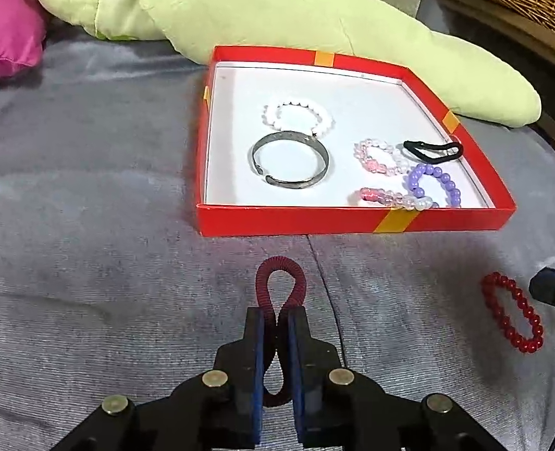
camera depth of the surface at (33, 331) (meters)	0.13
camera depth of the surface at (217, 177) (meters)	0.24
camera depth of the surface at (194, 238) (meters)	0.20
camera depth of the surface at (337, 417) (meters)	0.07
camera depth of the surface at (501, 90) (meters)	0.41
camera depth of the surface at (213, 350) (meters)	0.15
